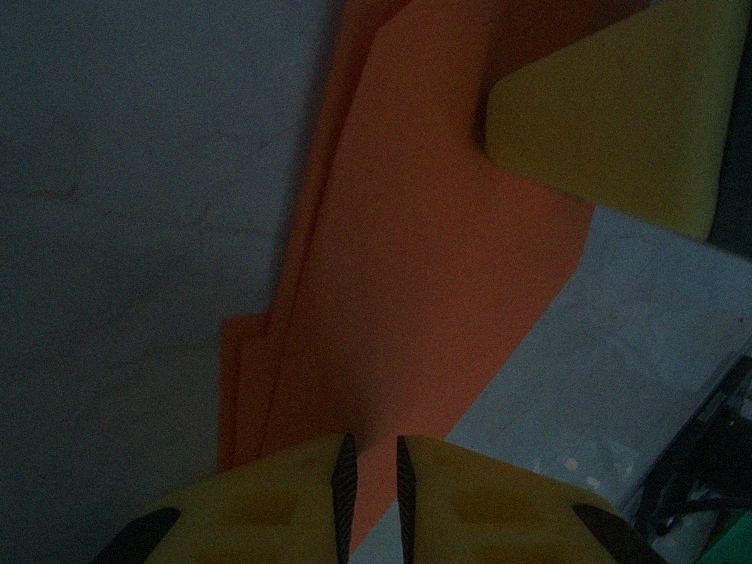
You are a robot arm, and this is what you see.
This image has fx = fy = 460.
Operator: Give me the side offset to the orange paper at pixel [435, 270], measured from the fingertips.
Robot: Right by 1.3 centimeters
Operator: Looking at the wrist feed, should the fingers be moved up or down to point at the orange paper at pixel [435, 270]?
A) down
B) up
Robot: B) up
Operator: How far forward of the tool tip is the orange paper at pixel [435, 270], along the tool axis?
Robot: 1.7 centimeters
